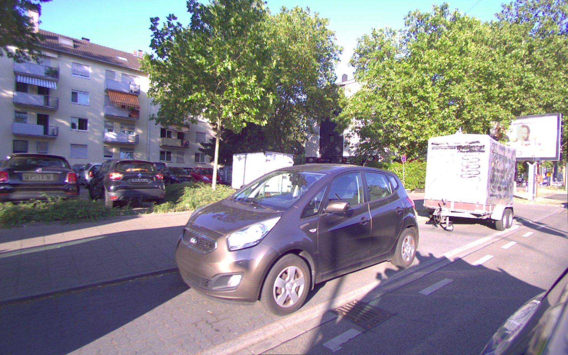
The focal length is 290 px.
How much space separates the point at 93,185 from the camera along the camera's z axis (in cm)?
1036

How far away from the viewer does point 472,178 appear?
26.3 feet

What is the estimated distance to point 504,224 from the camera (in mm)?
8237

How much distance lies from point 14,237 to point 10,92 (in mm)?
31914

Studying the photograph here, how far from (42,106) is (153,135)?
1095 centimetres

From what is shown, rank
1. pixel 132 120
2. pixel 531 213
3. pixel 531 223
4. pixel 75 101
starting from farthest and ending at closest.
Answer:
pixel 132 120 > pixel 75 101 > pixel 531 213 > pixel 531 223

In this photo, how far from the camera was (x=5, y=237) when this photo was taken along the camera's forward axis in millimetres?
5224

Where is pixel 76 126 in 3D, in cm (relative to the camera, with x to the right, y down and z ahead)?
(-2447, -549, 3533)

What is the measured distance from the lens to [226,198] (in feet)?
13.7

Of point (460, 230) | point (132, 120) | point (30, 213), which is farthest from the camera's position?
point (132, 120)

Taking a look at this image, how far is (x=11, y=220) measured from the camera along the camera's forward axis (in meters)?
5.98

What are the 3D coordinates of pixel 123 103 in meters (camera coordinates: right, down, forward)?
(-17.11, -7.38, 32.07)

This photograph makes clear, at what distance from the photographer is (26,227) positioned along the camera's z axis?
19.4 ft

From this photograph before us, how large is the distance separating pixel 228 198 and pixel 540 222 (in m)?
10.9

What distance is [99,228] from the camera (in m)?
6.17

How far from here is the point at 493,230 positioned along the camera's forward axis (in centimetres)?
817

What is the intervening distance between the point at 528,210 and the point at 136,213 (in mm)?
15635

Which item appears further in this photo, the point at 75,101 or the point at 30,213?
the point at 75,101

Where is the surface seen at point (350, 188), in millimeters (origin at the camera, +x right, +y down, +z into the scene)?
(1078, 206, 4513)

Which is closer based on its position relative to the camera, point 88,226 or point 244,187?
point 244,187

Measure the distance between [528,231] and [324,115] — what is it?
24.9 m

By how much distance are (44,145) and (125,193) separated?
94.3 ft

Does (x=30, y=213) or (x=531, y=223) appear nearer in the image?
(x=30, y=213)
